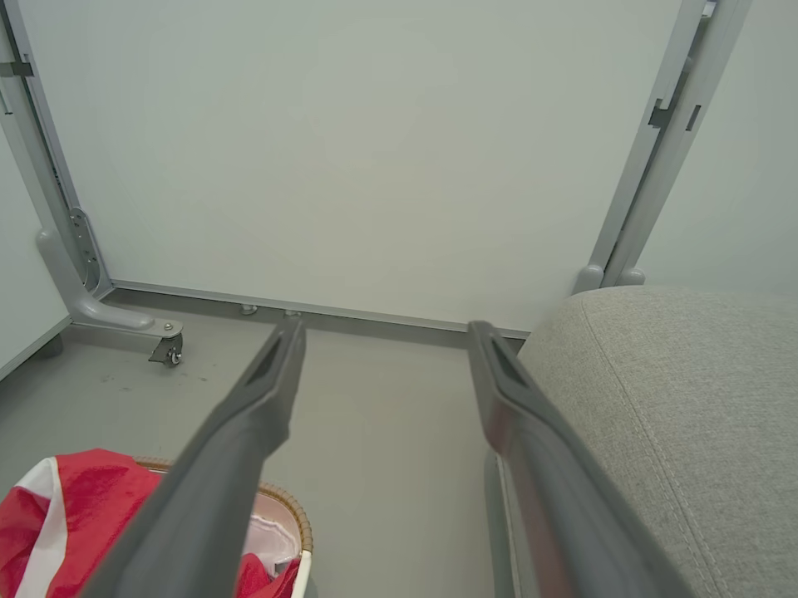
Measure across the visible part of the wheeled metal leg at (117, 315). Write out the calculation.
Real size ≈ 28.4 cm
Opposite edges: (44, 261), (179, 361)
Size in the image = √((179 - 44)² + (361 - 261)²) = 168 px
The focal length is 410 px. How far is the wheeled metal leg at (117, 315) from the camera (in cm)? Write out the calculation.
Depth = focal length × real size / size in the image = 410 × 28.4 / 168 = 69.3 cm
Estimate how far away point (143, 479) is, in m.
0.410
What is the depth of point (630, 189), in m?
0.623
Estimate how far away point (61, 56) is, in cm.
63.1
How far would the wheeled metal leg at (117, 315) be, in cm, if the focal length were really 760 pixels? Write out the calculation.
Depth = focal length × real size / size in the image = 760 × 28.4 / 168 = 128.5 cm
